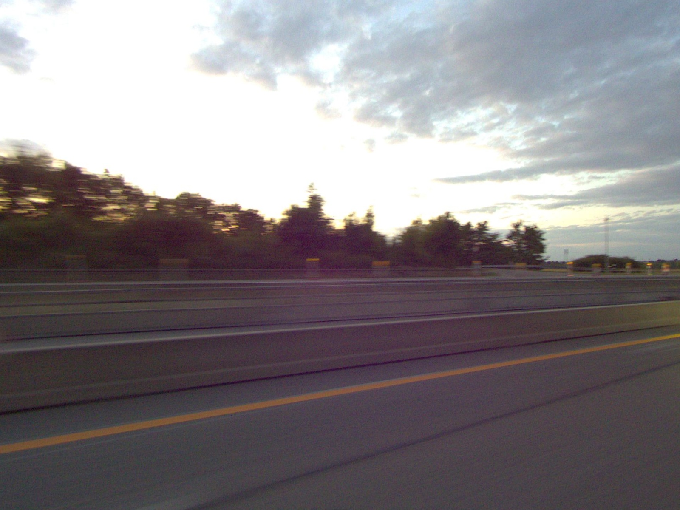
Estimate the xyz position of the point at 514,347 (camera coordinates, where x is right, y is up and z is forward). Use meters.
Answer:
(2.92, -1.48, 6.98)

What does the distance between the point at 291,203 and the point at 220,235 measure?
25.6 feet

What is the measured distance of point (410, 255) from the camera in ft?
150

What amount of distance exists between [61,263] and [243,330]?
24.0 metres

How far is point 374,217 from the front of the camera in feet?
153

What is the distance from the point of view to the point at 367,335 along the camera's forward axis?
5694mm

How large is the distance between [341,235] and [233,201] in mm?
21217

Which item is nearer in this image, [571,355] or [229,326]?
[571,355]

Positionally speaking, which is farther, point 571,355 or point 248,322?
point 248,322

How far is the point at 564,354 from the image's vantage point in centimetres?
653

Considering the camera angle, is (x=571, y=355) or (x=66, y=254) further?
(x=66, y=254)

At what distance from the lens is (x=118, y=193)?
149 feet

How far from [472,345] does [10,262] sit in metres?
29.1

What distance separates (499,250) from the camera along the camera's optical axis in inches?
2635

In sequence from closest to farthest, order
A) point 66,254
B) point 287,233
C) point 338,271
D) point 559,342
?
point 559,342 < point 66,254 < point 338,271 < point 287,233

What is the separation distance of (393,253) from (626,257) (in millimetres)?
49035

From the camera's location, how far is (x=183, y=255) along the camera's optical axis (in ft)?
104

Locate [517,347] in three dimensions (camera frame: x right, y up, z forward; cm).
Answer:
(297, -148, 697)

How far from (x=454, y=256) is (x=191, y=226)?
3050 cm

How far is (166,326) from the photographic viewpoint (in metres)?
8.53

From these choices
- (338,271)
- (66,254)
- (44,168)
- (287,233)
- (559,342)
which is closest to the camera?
(559,342)

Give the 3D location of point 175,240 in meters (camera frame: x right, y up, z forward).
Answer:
(-12.37, 1.05, 31.48)

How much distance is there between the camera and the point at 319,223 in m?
38.2
